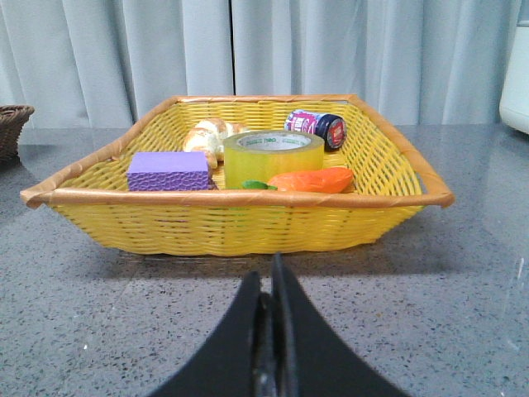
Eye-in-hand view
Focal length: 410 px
Query: Is the pointing axis of your fingers within 3 centimeters of the orange carrot-like toy? Return a boolean.
Result: false
Query: Is the pointing axis of your fingers within 3.9 centimeters of the small dark jar? Return a boolean.
Result: false
Query: Is the pointing axis of your fingers within 3 centimeters of the purple block? Return a boolean.
Result: false
Query: Is the pointing axis of your fingers within 2 centimeters of the tape? Return a boolean.
Result: false
Query: Align with the yellow basket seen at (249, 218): left or right?
Result: left
Query: From the fingertips, how far forward (along the gripper axis) is the orange carrot-like toy (centimetres)? Digits only.
Result: 26.5
Query: The tape: how far in front of the fingers, along the direction the hand points (centimetres)? Digits only.
Result: 28.3
Query: How far off is the small dark jar from whoever took this picture (centimetres)? Digits only.
Result: 54.2
